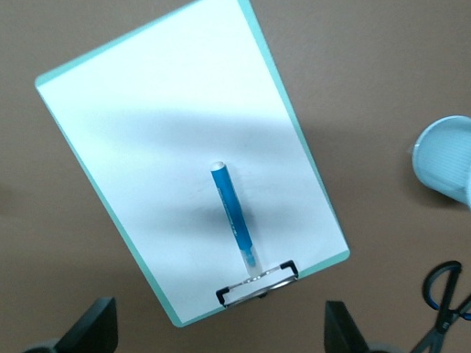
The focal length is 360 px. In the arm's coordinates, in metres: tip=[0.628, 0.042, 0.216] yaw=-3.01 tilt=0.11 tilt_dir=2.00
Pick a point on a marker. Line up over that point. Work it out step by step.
Marker: pixel (219, 170)
Where the gripper would land: (228, 195)
Error right in the picture: about -0.009 m
Error up in the picture: about 0.026 m
Picture right, in the arm's axes = (cos(yaw), sin(yaw)) = (cos(-3.01), sin(-3.01)) = (-0.991, -0.131)
Picture up, in the arm's axes = (-sin(yaw), cos(yaw)) = (0.131, -0.991)
Move = error right * picture right + error up * picture up = -0.009 * (-0.991, -0.131) + 0.026 * (0.131, -0.991) = (0.012, -0.025) m
Target = tip + move = (0.628, 0.042) + (0.012, -0.025) = (0.640, 0.017) m
Length of the move = sqrt(0.012^2 + (-0.025)^2) = 0.028 m
Already lined up (within 0.02 m)? 0.028 >= 0.02, so no
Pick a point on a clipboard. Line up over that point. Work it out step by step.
Clipboard: pixel (183, 94)
Where the gripper would land: (228, 195)
Error right in the picture: about -0.043 m
Error up in the picture: about 0.102 m
Picture right, in the arm's axes = (cos(yaw), sin(yaw)) = (cos(-3.01), sin(-3.01)) = (-0.991, -0.131)
Picture up, in the arm's axes = (-sin(yaw), cos(yaw)) = (0.131, -0.991)
Move = error right * picture right + error up * picture up = -0.043 * (-0.991, -0.131) + 0.102 * (0.131, -0.991) = (0.056, -0.095) m
Target = tip + move = (0.628, 0.042) + (0.056, -0.095) = (0.684, -0.053) m
Length of the move = sqrt(0.056^2 + (-0.095)^2) = 0.110 m
Already lined up (within 0.02 m)? 0.110 >= 0.02, so no
